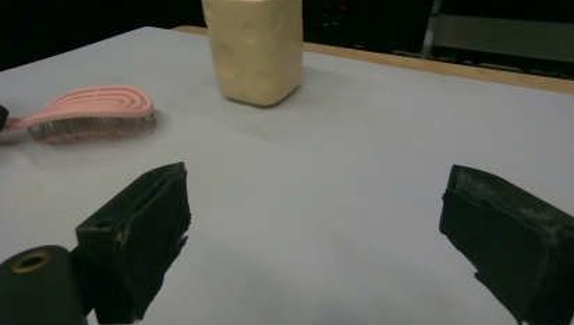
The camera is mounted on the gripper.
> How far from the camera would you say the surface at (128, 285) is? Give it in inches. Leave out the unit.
2.4
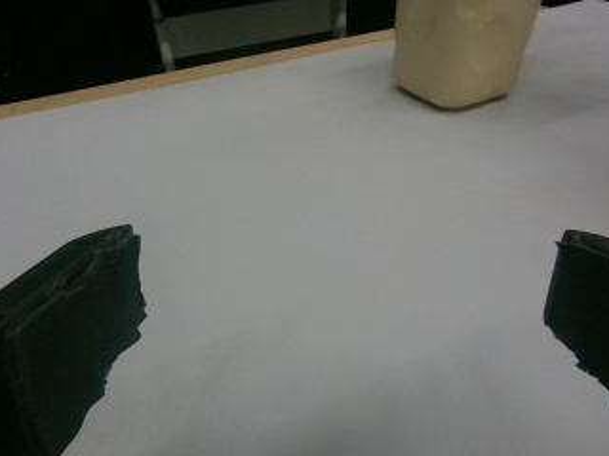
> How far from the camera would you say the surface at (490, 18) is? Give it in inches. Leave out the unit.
11.1
